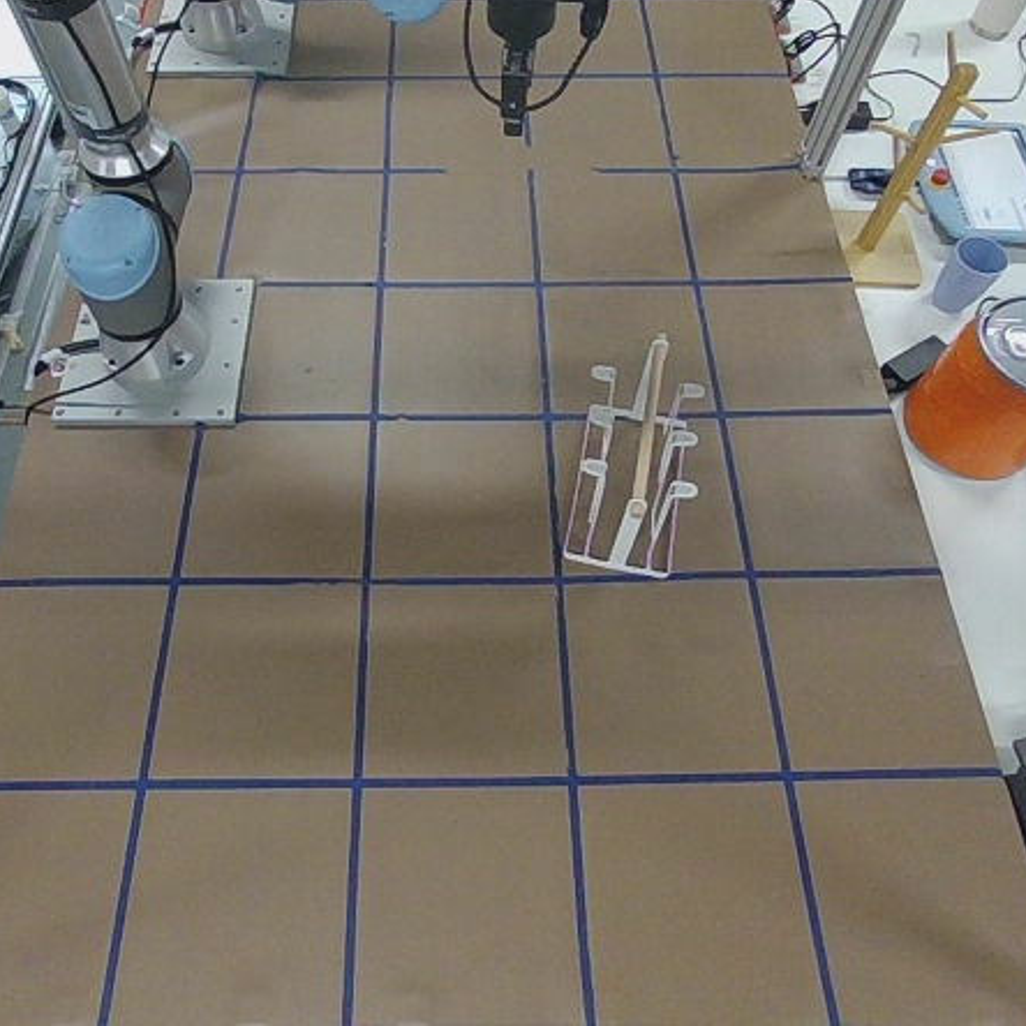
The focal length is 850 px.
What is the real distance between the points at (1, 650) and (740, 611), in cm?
89.7
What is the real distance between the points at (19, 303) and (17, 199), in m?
0.284
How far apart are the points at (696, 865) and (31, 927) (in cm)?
69.7
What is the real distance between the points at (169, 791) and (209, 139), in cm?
105.7
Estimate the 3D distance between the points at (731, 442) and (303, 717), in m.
0.661
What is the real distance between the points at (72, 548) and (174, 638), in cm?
19.0
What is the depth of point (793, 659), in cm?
100.7
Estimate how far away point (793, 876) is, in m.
0.894
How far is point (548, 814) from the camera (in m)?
0.927
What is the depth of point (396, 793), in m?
0.936
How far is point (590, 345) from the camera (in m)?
1.238
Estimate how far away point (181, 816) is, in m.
0.930
